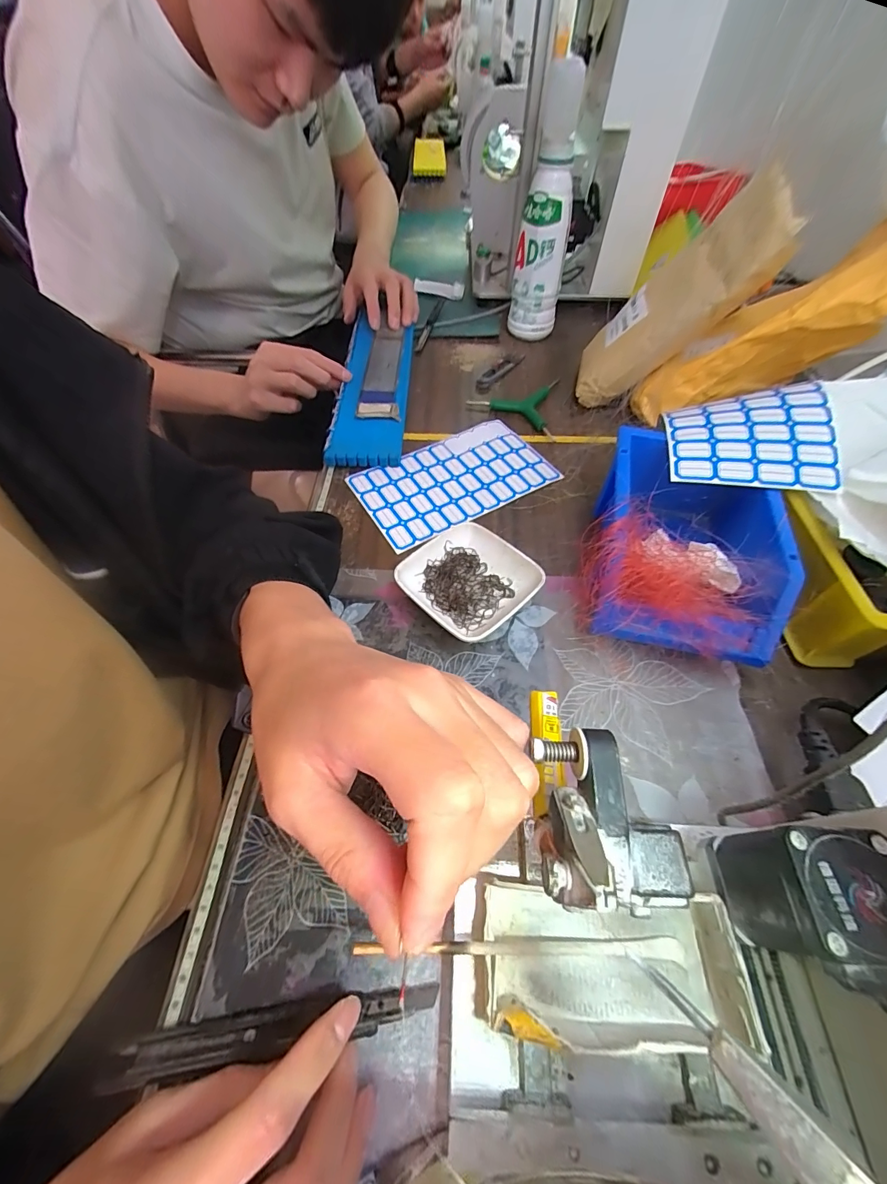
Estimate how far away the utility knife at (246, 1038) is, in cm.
20.6
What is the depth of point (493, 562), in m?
0.34
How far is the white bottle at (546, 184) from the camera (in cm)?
54.4
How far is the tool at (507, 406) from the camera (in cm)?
51.9
